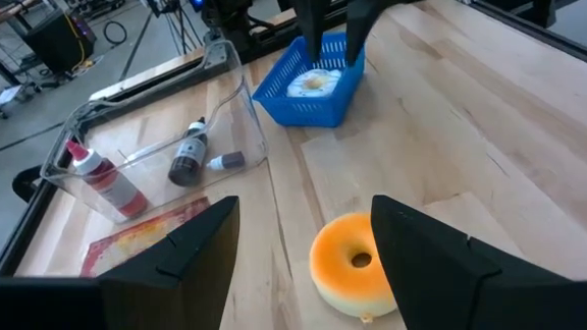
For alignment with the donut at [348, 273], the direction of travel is right.
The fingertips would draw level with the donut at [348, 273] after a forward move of 10.5cm.
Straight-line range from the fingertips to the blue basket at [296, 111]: 30.9cm.
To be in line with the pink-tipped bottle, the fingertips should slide 20.3cm to the left.
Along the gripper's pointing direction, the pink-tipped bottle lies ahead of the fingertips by 24.0cm.
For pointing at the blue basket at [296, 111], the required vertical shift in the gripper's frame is down.
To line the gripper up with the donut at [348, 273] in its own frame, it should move 4.3cm to the right and 11.7cm down.
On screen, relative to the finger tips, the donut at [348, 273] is lower.
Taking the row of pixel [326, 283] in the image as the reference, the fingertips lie above it.
